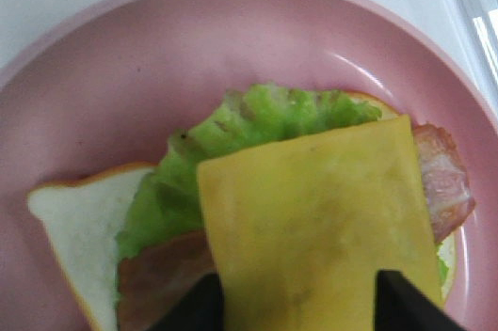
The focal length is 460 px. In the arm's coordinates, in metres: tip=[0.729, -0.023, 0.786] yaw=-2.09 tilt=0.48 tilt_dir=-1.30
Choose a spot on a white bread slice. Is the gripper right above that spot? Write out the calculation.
White bread slice: pixel (75, 213)
Where the gripper would land: (291, 299)
Offset right in the image ≈ -0.055 m
Offset up in the image ≈ 0.022 m
Image right, in the arm's axes = (cos(yaw), sin(yaw)) = (cos(-2.09), sin(-2.09)) = (-0.496, -0.868)
Image up, in the arm's axes = (-sin(yaw), cos(yaw)) = (0.868, -0.496)
Move = offset right × image right + offset up × image up = -0.055 × (-0.496, -0.868) + 0.022 × (0.868, -0.496) = (0.046, 0.037) m
Goal = tip + move = (0.729, -0.023) + (0.046, 0.037) = (0.775, 0.014) m
Distance to move = √(0.046² + 0.037²) = 0.059 m
Lined up (within 0.02 m)? 0.059 ≥ 0.02, so no
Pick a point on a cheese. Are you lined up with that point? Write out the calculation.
Cheese: pixel (311, 260)
Where the gripper would land: (291, 299)
Offset right in the image ≈ 0.006 m
Offset up in the image ≈ 0.010 m
Image right, in the arm's axes = (cos(yaw), sin(yaw)) = (cos(-2.09), sin(-2.09)) = (-0.496, -0.868)
Image up, in the arm's axes = (-sin(yaw), cos(yaw)) = (0.868, -0.496)
Move = offset right × image right + offset up × image up = 0.006 × (-0.496, -0.868) + 0.010 × (0.868, -0.496) = (0.006, -0.010) m
Goal = tip + move = (0.729, -0.023) + (0.006, -0.010) = (0.735, -0.033) m
Distance to move = √(0.006² + (-0.010)²) = 0.012 m
Lined up (within 0.02 m)? 0.012 < 0.02, so yes
